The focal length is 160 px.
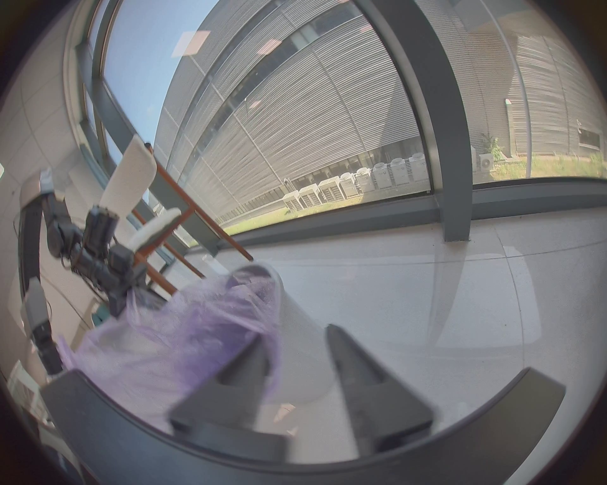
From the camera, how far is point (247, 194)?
2.552ft

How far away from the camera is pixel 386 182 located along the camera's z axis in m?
0.444

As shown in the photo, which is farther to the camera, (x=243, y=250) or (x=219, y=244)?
(x=219, y=244)

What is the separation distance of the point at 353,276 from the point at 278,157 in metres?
0.475

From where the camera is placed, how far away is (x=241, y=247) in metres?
0.777

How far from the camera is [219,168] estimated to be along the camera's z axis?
72.5 cm

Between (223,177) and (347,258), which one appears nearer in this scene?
(347,258)

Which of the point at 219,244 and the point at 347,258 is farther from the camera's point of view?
the point at 219,244

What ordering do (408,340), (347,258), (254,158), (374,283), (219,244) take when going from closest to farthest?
(408,340), (374,283), (347,258), (254,158), (219,244)

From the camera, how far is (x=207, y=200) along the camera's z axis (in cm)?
100.8

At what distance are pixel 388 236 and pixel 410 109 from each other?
1.119 ft

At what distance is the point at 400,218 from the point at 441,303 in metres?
0.256

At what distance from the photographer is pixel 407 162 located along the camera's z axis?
1.216ft

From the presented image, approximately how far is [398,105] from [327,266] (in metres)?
0.481

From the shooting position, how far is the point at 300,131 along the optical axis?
44.6cm

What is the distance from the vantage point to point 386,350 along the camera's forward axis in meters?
0.252

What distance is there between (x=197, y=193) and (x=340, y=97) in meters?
1.063

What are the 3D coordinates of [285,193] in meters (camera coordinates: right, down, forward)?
(-0.070, -0.207, 0.670)

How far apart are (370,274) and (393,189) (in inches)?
10.52

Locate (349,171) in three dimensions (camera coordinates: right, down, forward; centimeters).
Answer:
(14.8, -22.3, 47.6)

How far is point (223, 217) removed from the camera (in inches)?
42.51

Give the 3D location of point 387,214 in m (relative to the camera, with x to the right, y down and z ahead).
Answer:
(0.246, -0.084, 0.438)

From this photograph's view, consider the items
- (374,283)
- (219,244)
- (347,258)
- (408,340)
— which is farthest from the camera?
(219,244)
